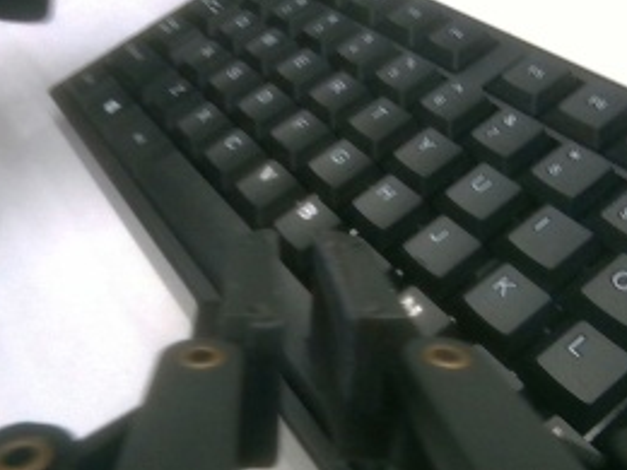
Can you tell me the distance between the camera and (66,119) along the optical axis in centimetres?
21.1

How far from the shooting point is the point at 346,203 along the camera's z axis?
0.476ft

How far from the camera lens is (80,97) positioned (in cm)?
19.1

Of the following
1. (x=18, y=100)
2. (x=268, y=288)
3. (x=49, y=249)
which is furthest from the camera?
(x=18, y=100)

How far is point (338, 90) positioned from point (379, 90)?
1.3cm

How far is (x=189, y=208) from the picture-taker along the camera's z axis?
5.96 inches

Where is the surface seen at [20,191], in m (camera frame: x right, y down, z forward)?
(-0.114, -0.017, 0.191)

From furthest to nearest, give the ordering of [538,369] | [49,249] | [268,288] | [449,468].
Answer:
[49,249] → [538,369] → [268,288] → [449,468]

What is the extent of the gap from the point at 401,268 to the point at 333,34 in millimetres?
93

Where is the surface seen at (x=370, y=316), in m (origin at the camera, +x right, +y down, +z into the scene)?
(0.007, 0.011, 0.072)

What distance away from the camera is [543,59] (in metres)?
0.161

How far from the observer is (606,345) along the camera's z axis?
112mm

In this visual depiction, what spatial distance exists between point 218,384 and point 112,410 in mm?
93

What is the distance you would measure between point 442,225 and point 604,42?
113mm

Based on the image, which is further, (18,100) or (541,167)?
(18,100)

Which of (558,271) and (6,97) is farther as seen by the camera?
(6,97)

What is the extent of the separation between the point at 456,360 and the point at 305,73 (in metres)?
0.127

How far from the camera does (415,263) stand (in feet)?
0.425

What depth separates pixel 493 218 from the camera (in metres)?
0.133

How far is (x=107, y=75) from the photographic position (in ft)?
0.642

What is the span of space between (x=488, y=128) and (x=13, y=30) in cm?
24.7

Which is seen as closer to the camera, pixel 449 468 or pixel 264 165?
pixel 449 468

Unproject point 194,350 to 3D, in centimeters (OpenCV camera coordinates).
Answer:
(-1.6, 1.5, 6.7)
